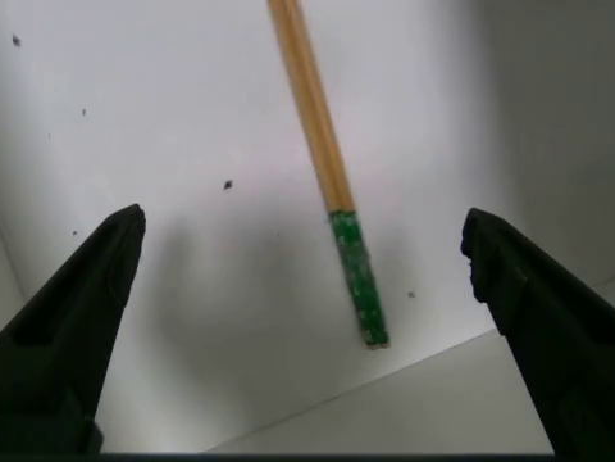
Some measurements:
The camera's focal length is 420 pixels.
Q: distance between the spot at (460,343) and the spot at (259,104)?
Options: 16.4 centimetres | 9.6 centimetres | 5.7 centimetres | 27.9 centimetres
16.4 centimetres
How far from the camera would you say the spot at (227,193) is?
Options: 10.0 centimetres | 5.2 centimetres | 19.2 centimetres
19.2 centimetres
Let me check the distance from the spot at (190,247) to the spot at (438,435).
Options: 13.6 centimetres | 7.3 centimetres | 3.9 centimetres | 25.5 centimetres
13.6 centimetres
Which has the lower depth value, the spot at (460,343) or the spot at (190,247)?
Options: the spot at (190,247) | the spot at (460,343)
the spot at (190,247)
What is the depth value of the spot at (438,435)?
Options: 4.3 centimetres | 18.0 centimetres | 2.1 centimetres | 8.8 centimetres
18.0 centimetres
When you look at this photo, can you tell me which of the two, the spot at (259,104) or the spot at (613,289), is positioned farther away from the camera that took it?
Options: the spot at (259,104) | the spot at (613,289)
the spot at (613,289)
For the log: distance between the spot at (474,46) and the spot at (613,289)?
Options: 5.9 centimetres | 9.7 centimetres | 15.9 centimetres | 3.6 centimetres
15.9 centimetres
The spot at (474,46) is how far from the camera?
Options: 22.2 centimetres | 36.3 centimetres
22.2 centimetres
